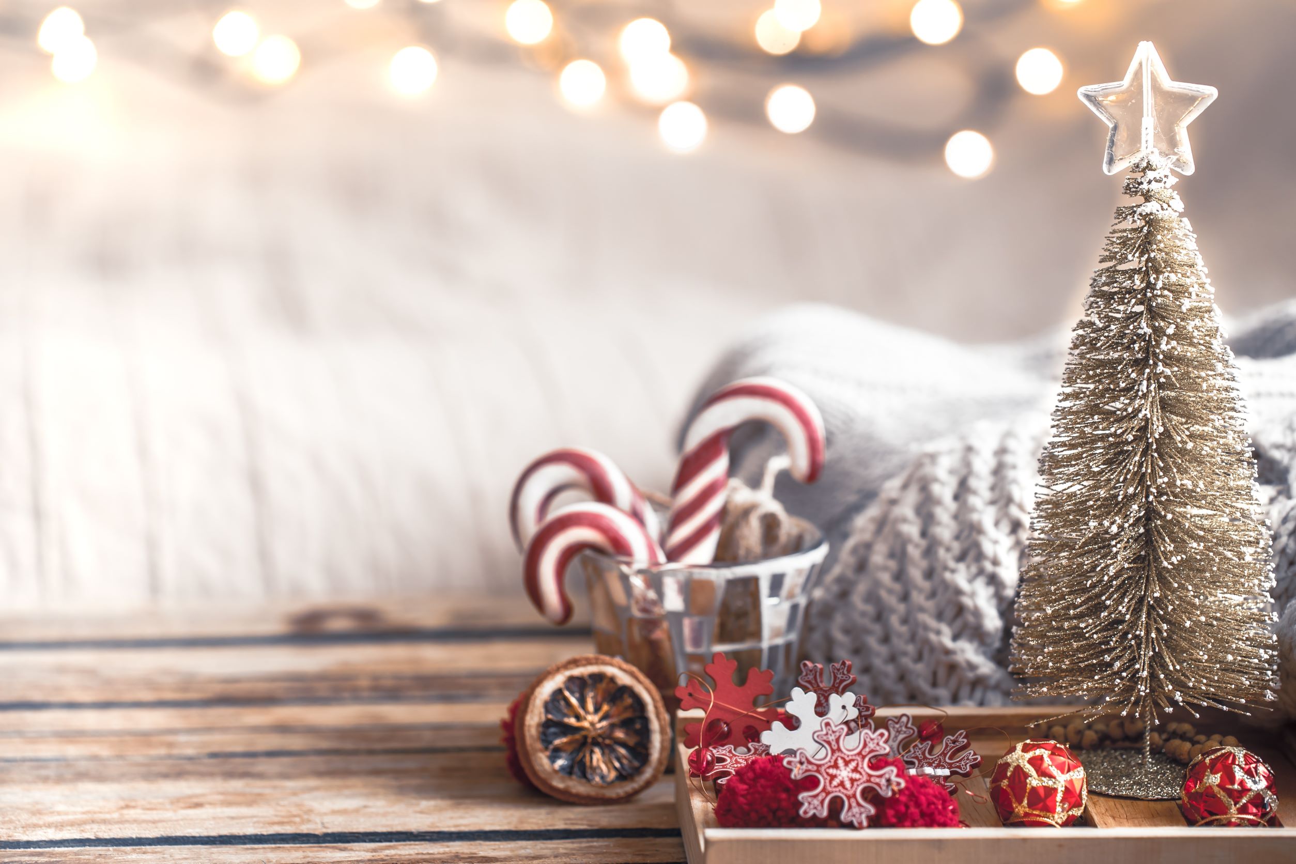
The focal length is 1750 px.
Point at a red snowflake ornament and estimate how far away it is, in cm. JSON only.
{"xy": [846, 773], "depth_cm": 55.7}
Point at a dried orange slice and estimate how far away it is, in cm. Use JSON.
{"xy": [592, 731], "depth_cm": 64.2}
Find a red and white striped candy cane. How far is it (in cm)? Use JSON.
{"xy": [714, 458], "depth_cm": 73.1}
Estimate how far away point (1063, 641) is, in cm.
59.7
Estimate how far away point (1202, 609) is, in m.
0.583
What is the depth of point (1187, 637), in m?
0.585
